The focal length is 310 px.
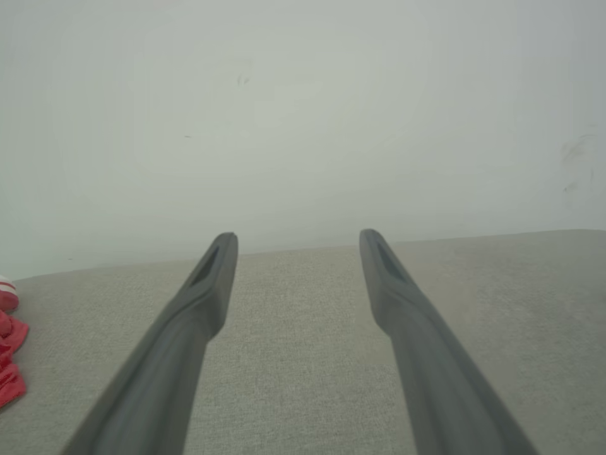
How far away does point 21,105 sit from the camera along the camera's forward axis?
1.611 ft

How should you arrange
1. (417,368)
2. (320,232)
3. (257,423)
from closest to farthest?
(417,368) → (257,423) → (320,232)

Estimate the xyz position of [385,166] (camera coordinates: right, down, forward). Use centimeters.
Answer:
(16.6, -12.3, 61.6)

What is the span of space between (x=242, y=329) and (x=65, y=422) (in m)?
0.155

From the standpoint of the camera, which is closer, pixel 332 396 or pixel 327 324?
pixel 332 396

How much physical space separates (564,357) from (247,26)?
0.596 meters

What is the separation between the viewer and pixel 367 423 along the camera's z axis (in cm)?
23.1

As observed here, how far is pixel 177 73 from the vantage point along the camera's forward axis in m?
0.503

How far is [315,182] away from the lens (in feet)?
2.004

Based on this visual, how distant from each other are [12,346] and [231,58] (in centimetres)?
47.7

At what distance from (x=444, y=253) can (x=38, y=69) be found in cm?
69.6

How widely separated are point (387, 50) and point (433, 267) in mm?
384

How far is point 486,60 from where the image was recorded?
21.81 inches

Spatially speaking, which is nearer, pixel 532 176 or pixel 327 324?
pixel 327 324

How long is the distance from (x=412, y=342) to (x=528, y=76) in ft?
2.428

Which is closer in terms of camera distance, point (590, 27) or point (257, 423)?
point (257, 423)

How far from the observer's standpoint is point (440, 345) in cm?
6.2

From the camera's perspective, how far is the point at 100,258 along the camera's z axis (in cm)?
62.2

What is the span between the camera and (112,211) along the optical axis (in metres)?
0.585

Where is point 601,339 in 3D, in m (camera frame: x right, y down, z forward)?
(0.300, 0.113, 0.290)

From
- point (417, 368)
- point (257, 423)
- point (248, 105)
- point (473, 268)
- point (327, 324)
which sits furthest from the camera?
point (248, 105)

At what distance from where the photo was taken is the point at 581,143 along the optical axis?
2.145 ft

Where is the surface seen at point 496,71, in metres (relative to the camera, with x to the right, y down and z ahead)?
(0.374, -0.302, 0.564)
